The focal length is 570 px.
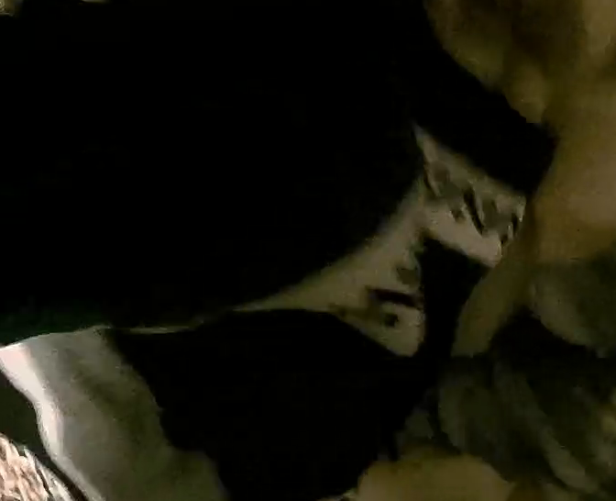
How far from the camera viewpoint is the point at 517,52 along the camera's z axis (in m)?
0.11

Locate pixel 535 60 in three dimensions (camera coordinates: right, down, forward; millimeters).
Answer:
(47, -43, 110)

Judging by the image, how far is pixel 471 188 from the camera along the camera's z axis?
12.6 centimetres

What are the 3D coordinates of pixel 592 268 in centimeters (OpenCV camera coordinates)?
(6.2, 0.1, 11.3)

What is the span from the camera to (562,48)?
0.10 meters

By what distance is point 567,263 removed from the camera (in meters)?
0.12

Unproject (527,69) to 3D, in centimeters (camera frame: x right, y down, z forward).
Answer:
(4.6, -4.1, 11.2)

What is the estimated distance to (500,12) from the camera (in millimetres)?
112

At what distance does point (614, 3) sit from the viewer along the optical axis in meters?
0.10

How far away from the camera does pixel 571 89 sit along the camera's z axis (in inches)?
4.19

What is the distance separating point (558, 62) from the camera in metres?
0.11

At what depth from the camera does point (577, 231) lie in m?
0.11
